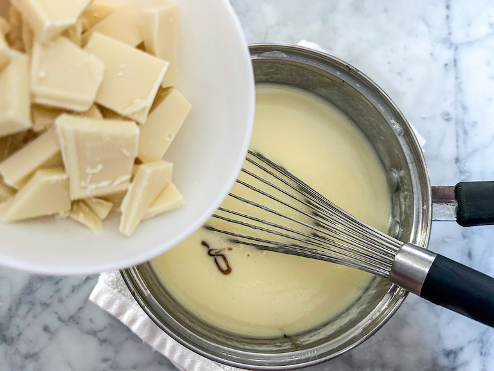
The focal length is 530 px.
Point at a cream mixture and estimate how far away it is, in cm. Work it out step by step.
Position in the image: (279, 275)
Edges: (227, 330), (345, 115)
Span in the image = sqrt((345 - 227)^2 + (330 - 115)^2) = 245 px
Physical span ≈ 16.1 cm
Distance = focal length * physical span / span in the image = 530 * 16.1 / 245 = 34.8 cm
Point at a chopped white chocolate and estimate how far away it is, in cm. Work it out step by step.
Position in the image: (127, 77)
Edges: (97, 32), (146, 118)
Span in the image = sqrt((146 - 97)^2 + (118 - 32)^2) = 99 px
Physical span ≈ 4.6 cm
Distance = focal length * physical span / span in the image = 530 * 4.6 / 99 = 24.6 cm
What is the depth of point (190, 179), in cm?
27.0
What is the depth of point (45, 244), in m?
0.25
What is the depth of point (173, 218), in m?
0.26
